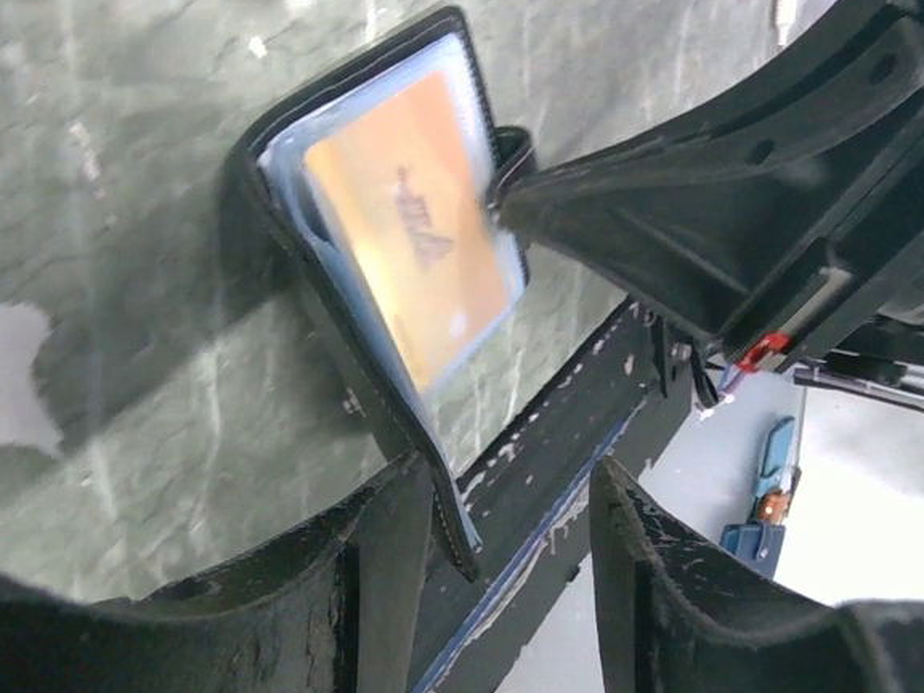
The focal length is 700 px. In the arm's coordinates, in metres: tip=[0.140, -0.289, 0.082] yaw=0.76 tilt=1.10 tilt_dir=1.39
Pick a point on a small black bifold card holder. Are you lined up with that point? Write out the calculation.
Small black bifold card holder: pixel (257, 225)
Going straight down, the gripper lands at: (271, 393)
Offset right in the image ≈ 0.001 m
Offset up in the image ≈ 0.046 m
Image right, in the arm's axes = (cos(yaw), sin(yaw)) = (cos(0.76), sin(0.76)) = (0.725, 0.689)
Image up, in the arm's axes = (-sin(yaw), cos(yaw)) = (-0.689, 0.725)
Move = offset right · image right + offset up · image up = 0.001 · (0.725, 0.689) + 0.046 · (-0.689, 0.725) = (-0.031, 0.034) m
New position = tip + move = (0.140, -0.289) + (-0.031, 0.034) = (0.109, -0.255) m
Distance to move = √((-0.031)² + 0.034²) = 0.046 m
Lined up (within 0.02 m)? 0.046 ≥ 0.02, so no
